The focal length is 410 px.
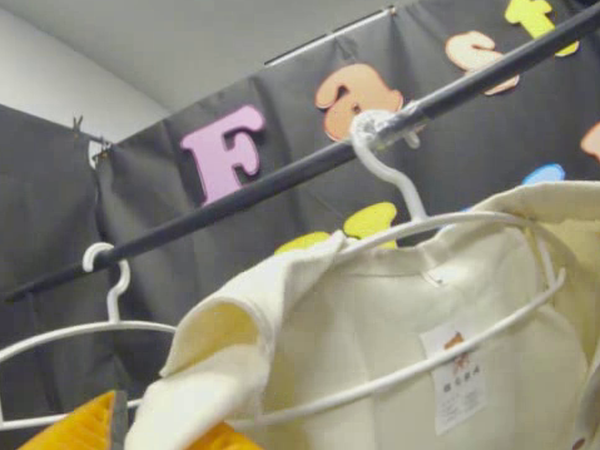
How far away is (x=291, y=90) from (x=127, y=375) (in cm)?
104.7

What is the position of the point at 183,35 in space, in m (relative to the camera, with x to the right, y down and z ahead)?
(-0.652, -1.362, 2.207)

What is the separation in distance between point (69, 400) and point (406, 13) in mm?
1533

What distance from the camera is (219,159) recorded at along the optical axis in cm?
117.2

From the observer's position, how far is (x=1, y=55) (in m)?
1.300

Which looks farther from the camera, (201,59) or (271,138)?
(201,59)

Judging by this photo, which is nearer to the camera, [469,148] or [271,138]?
[469,148]

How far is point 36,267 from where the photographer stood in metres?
0.881

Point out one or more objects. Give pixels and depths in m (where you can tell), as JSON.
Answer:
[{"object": "white hanger", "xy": [397, 232]}, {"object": "black rail", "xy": [284, 176], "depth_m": 0.322}]

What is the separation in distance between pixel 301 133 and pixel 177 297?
24.37 inches

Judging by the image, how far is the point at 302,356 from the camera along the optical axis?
20.3 cm

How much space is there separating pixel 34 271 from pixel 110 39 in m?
1.935

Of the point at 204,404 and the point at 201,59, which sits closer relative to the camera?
the point at 204,404

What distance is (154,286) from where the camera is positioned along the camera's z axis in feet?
3.458

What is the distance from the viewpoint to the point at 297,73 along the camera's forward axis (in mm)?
1177

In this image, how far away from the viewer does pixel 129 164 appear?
4.214 feet

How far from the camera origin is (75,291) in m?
0.971

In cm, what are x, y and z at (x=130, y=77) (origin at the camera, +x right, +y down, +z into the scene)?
(-111.0, -117.2, 241.0)
